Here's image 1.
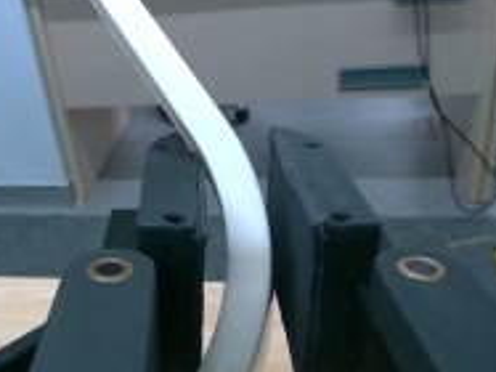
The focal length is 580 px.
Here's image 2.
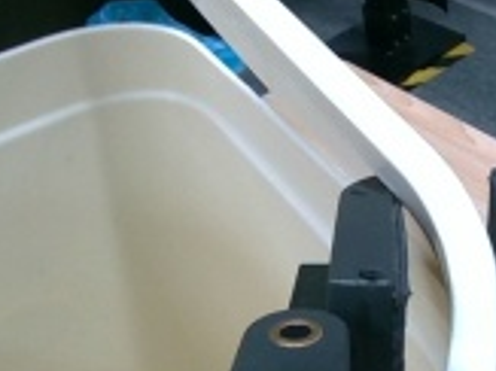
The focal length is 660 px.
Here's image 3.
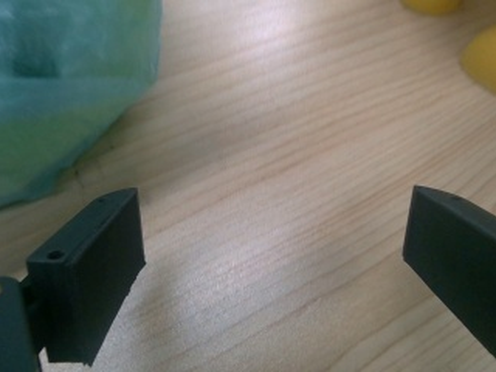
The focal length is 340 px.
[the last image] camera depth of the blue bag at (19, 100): 0.08m
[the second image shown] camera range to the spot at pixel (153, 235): 0.24m
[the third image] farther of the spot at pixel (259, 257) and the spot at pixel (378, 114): The spot at pixel (378, 114)
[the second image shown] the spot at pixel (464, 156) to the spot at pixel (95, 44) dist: 0.42m
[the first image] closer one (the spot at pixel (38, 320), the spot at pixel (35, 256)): The spot at pixel (38, 320)
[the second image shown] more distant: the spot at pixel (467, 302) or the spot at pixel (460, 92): The spot at pixel (460, 92)
